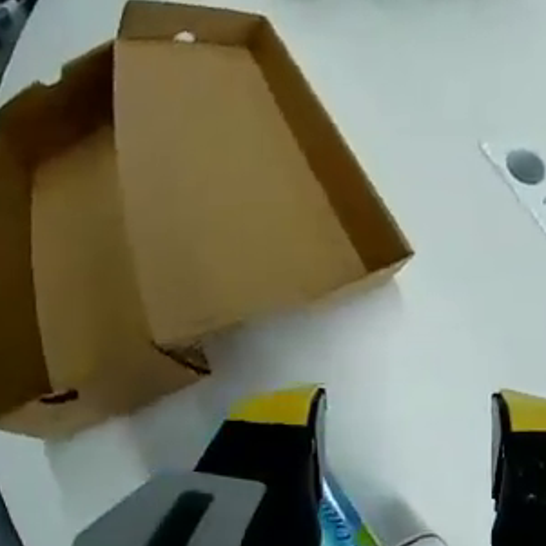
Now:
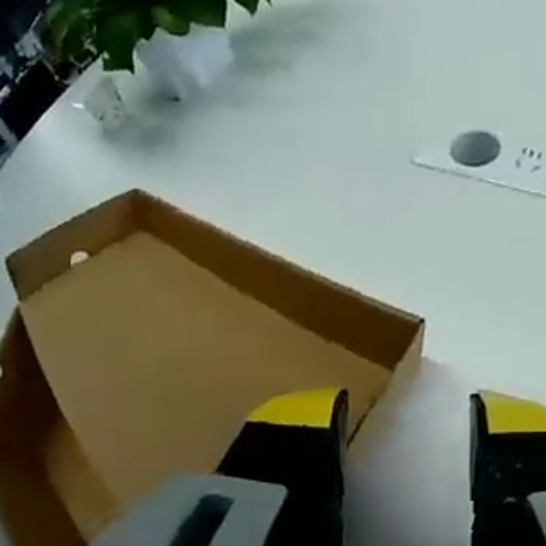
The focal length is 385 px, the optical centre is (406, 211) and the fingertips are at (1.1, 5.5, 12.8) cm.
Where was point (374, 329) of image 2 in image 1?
[377, 237]
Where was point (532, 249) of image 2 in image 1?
[513, 263]
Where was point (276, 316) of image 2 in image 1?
[316, 185]
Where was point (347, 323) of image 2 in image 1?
[362, 221]
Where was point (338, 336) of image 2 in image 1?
[349, 226]
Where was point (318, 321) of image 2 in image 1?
[342, 207]
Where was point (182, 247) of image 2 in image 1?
[273, 83]
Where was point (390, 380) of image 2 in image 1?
[362, 277]
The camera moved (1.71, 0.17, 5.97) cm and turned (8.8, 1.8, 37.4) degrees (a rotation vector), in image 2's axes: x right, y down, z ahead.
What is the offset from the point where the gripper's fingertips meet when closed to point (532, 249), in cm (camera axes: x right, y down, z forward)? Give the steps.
Match in image 1: (513, 263)
Lens distortion: small
Corrected for the turn = (513, 263) rotated by (-8.8, -1.8, -37.4) degrees = (531, 246)
Shift in y = 246 - 249 = -3 px, too small to triangulate
Estimated depth ≈ 24.0 cm
Right of the camera ≈ 8.2 cm
Down from the camera ≈ 2.5 cm
Offset = (right, down, depth) - fingertips = (8.2, 2.5, 24.0) - (1.1, 5.5, 12.8) = (7.1, -3.0, 11.2) cm
Between the fingers? no
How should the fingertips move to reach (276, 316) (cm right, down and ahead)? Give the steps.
Match in image 1: (316, 185)
Lens distortion: too large to triangulate
Estimated depth ≈ 22.1 cm
Right of the camera ≈ -8.0 cm
Down from the camera ≈ 6.5 cm
Offset = (right, down, depth) - fingertips = (-8.0, 6.5, 22.1) - (1.1, 5.5, 12.8) = (-9.1, 1.0, 9.3) cm
Between the fingers? no
